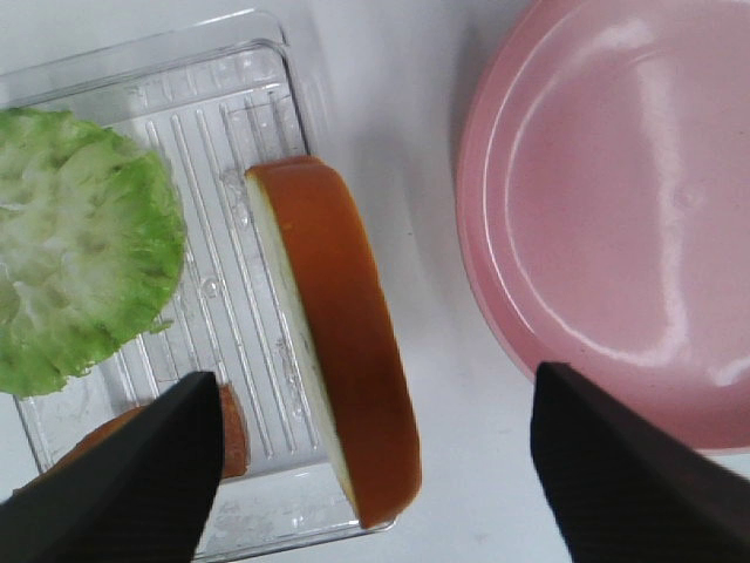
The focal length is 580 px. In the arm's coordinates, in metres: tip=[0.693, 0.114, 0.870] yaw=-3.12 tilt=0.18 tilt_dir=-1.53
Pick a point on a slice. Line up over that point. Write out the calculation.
Slice: at (313, 239)
Where the gripper would land: (372, 391)
Offset right in the picture ~ -0.013 m
Offset up in the picture ~ 0.032 m
Picture right, in the arm's axes = (cos(yaw), sin(yaw)) = (cos(-3.12), sin(-3.12)) = (-1.000, -0.022)
Picture up, in the arm's axes = (-sin(yaw), cos(yaw)) = (0.022, -1.000)
Move = offset right * picture right + offset up * picture up = -0.013 * (-1.000, -0.022) + 0.032 * (0.022, -1.000) = (0.014, -0.032) m
Goal = tip + move = (0.693, 0.114) + (0.014, -0.032) = (0.707, 0.082) m
Distance to move = sqrt(0.014**2 + (-0.032)**2) = 0.035 m
Already lined up (within 0.02 m)? 0.035 >= 0.02, so no
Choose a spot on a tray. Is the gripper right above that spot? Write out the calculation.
Tray: at (202, 93)
Where the gripper would land: (372, 391)
Offset right in the picture ~ -0.073 m
Offset up in the picture ~ 0.075 m
Picture right, in the arm's axes = (cos(yaw), sin(yaw)) = (cos(-3.12), sin(-3.12)) = (-1.000, -0.022)
Picture up, in the arm's axes = (-sin(yaw), cos(yaw)) = (0.022, -1.000)
Move = offset right * picture right + offset up * picture up = -0.073 * (-1.000, -0.022) + 0.075 * (0.022, -1.000) = (0.075, -0.073) m
Goal = tip + move = (0.693, 0.114) + (0.075, -0.073) = (0.768, 0.041) m
Distance to move = sqrt(0.075**2 + (-0.073)**2) = 0.105 m
Lined up (within 0.02 m)? 0.105 >= 0.02, so no
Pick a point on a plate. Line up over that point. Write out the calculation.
Plate: at (605, 163)
Where the gripper would land: (372, 391)
Offset right in the picture ~ 0.100 m
Offset up in the picture ~ 0.048 m
Picture right, in the arm's axes = (cos(yaw), sin(yaw)) = (cos(-3.12), sin(-3.12)) = (-1.000, -0.022)
Picture up, in the arm's axes = (-sin(yaw), cos(yaw)) = (0.022, -1.000)
Move = offset right * picture right + offset up * picture up = 0.100 * (-1.000, -0.022) + 0.048 * (0.022, -1.000) = (-0.099, -0.050) m
Goal = tip + move = (0.693, 0.114) + (-0.099, -0.050) = (0.594, 0.064) m
Distance to move = sqrt((-0.099)**2 + (-0.050)**2) = 0.111 m
Already lined up (within 0.02 m)? 0.111 >= 0.02, so no
